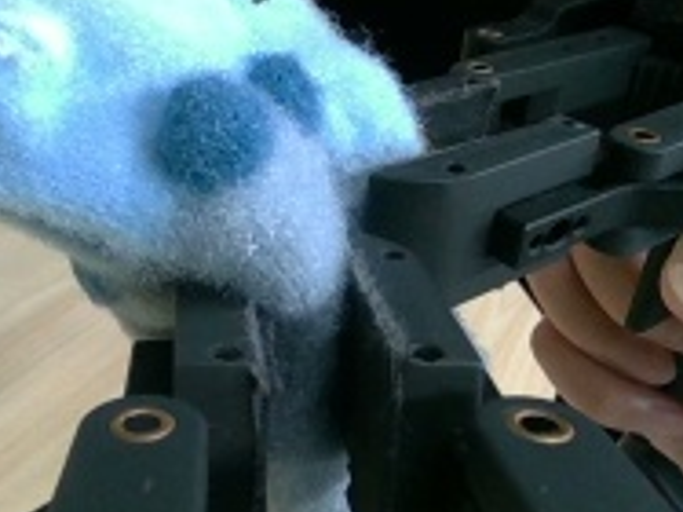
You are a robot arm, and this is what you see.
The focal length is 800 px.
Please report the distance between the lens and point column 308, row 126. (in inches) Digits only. 4.1
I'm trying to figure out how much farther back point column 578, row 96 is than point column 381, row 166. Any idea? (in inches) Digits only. 2.5
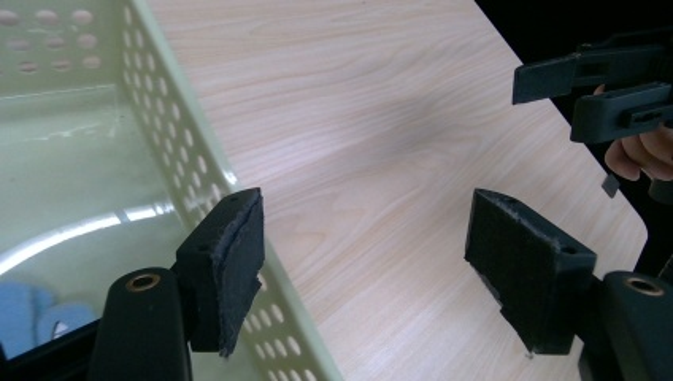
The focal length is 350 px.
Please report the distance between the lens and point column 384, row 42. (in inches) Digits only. 15.1
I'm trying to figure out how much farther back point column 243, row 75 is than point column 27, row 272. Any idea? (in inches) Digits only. 4.3
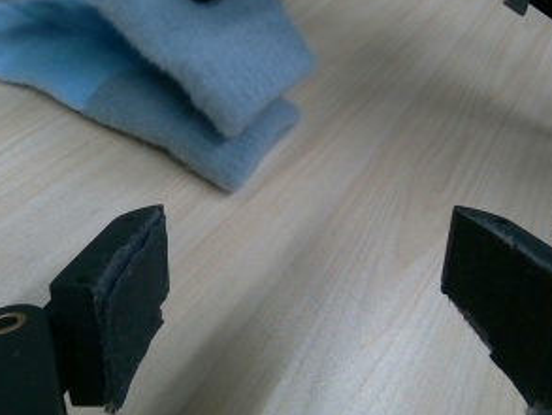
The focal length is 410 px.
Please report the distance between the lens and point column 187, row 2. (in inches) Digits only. 5.3
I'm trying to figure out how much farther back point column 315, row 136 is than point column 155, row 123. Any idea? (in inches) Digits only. 1.8
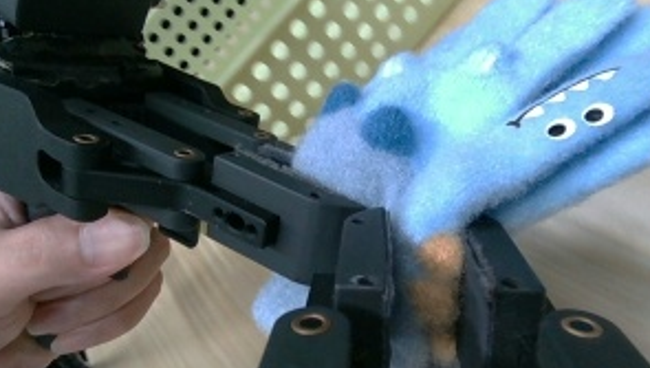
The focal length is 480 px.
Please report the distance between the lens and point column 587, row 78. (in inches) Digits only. 3.6
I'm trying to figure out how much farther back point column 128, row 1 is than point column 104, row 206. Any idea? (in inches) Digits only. 1.9
